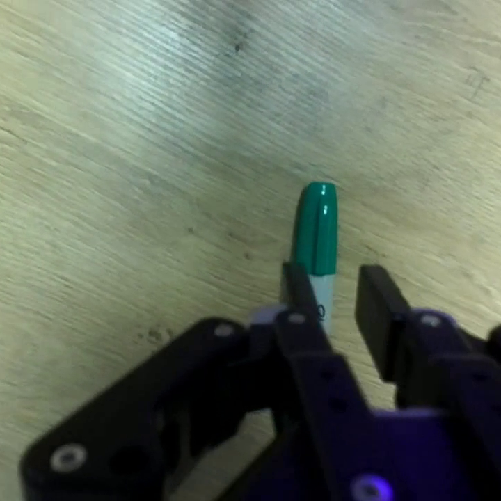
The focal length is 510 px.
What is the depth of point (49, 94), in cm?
27.6
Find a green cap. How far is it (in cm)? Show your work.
Position in the image: (315, 230)
Edges: (313, 275), (316, 182)
Size in pixels = √((316 - 313)² + (275 - 182)²) = 93 px
Real size ≈ 5.0 cm
Depth = focal length · real size / size in pixels = 510 · 5.0 / 93 = 27.4 cm
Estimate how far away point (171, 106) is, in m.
0.28
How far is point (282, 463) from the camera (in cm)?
8.4
